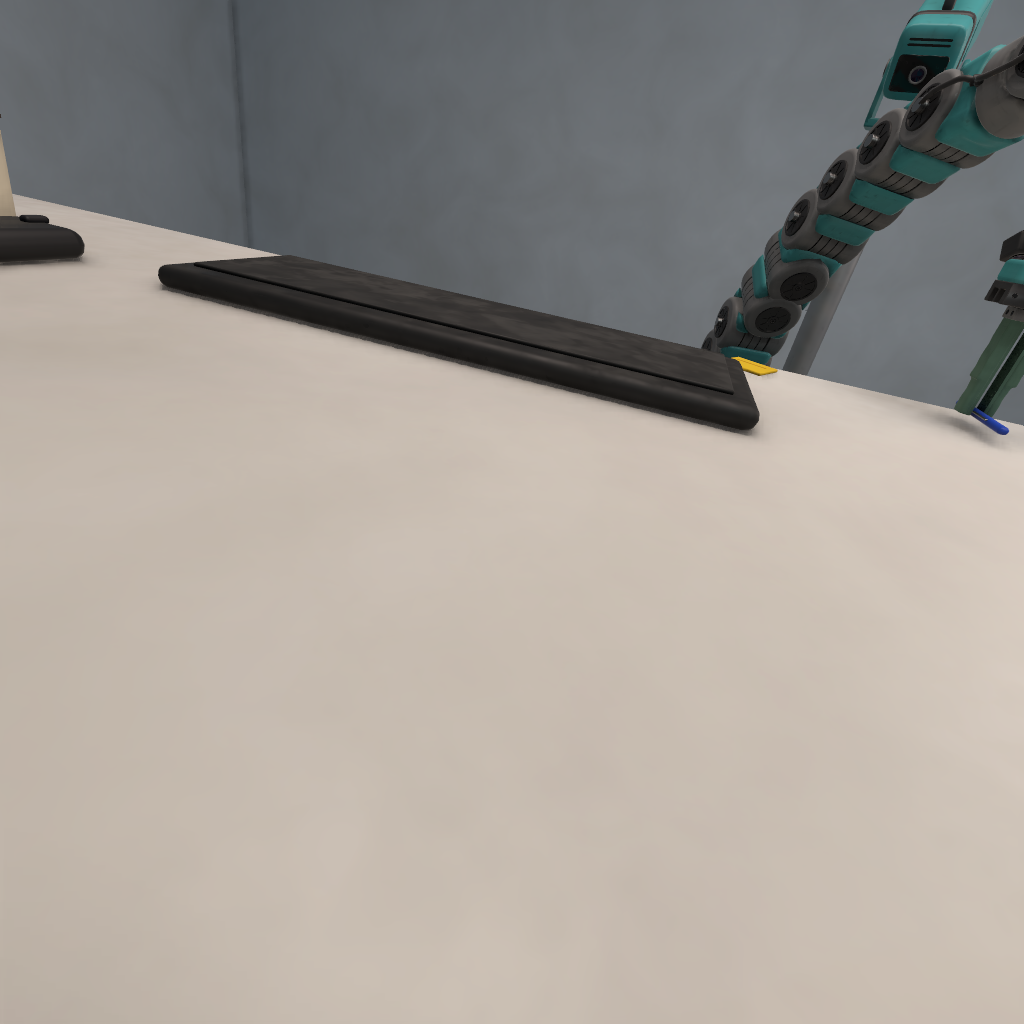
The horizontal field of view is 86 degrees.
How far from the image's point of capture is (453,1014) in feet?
0.35

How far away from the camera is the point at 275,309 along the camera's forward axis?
513 mm

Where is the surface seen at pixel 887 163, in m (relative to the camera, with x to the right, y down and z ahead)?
(0.485, -0.450, 0.706)

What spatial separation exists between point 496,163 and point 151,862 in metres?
3.34

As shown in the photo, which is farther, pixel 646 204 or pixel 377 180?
pixel 377 180

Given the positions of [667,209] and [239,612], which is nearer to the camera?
[239,612]

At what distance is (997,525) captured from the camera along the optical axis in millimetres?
368

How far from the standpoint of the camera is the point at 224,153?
308.4 centimetres

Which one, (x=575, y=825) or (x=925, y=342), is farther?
(x=925, y=342)

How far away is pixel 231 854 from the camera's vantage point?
0.405 ft

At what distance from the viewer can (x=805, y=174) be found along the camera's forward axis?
253.4 cm

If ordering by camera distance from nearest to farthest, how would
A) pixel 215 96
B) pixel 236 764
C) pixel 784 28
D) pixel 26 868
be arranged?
pixel 26 868 < pixel 236 764 < pixel 784 28 < pixel 215 96

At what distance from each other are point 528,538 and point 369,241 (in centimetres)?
348.2

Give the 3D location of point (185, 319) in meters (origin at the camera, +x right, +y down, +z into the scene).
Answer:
(-0.276, -0.163, 0.463)

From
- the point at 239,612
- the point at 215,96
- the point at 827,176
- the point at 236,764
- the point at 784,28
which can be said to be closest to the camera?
the point at 236,764

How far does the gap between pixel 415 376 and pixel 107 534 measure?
0.26m

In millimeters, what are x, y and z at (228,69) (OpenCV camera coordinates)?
(-1534, -2395, 2959)

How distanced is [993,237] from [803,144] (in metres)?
0.94

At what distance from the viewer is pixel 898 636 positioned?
239mm

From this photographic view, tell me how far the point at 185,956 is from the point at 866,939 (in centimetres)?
15.1

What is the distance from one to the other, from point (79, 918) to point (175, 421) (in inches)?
9.89

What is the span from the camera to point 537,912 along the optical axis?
124mm

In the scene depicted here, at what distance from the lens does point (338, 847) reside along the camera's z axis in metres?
0.13
